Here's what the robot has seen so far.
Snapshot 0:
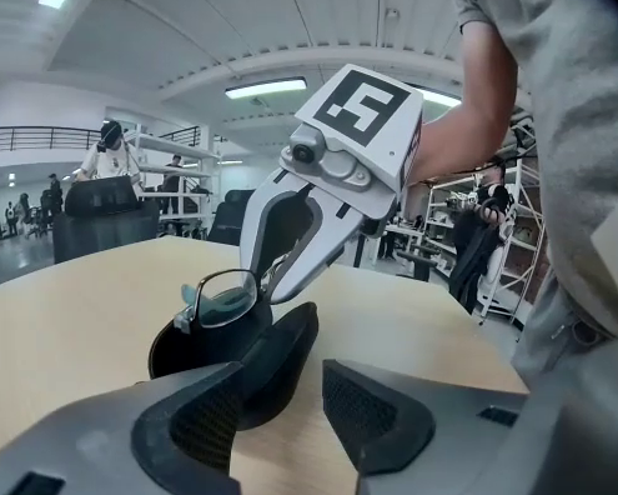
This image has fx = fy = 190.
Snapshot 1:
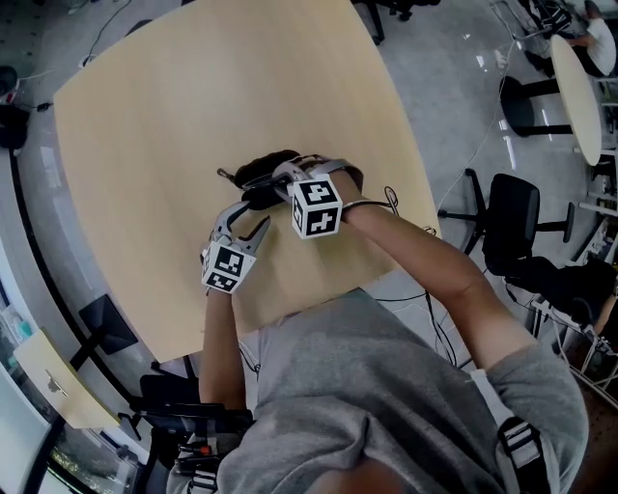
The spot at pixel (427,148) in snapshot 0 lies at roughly 206mm from the camera.
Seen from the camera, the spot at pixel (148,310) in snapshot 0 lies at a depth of 216mm.
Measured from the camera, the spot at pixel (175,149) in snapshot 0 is 2753mm away.
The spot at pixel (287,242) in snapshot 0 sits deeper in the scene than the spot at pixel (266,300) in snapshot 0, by 56mm.
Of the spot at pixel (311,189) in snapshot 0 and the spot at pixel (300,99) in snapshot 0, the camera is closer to the spot at pixel (311,189) in snapshot 0.
